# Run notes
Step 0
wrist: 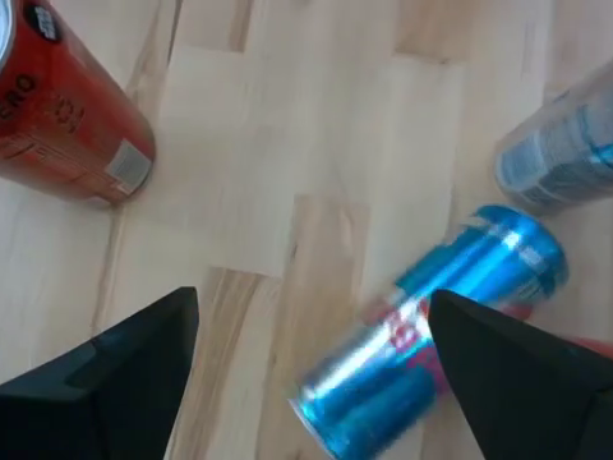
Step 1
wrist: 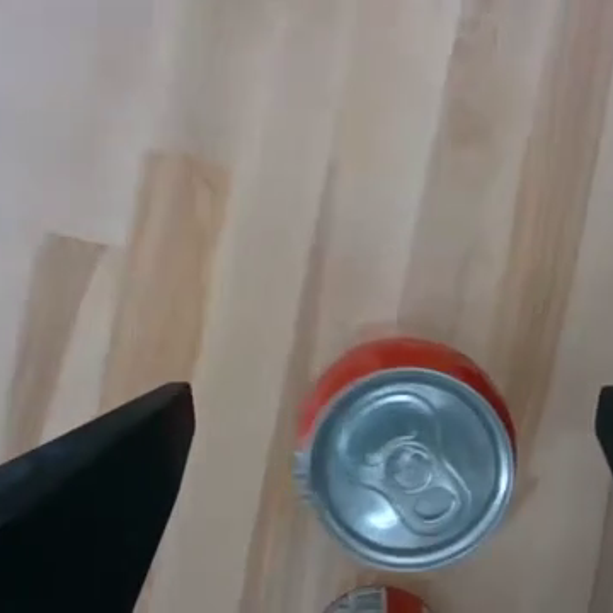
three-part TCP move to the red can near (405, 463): Right: 0.5 cm, down: 3.1 cm, forward: 2.5 cm
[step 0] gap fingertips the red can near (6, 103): 11.1 cm
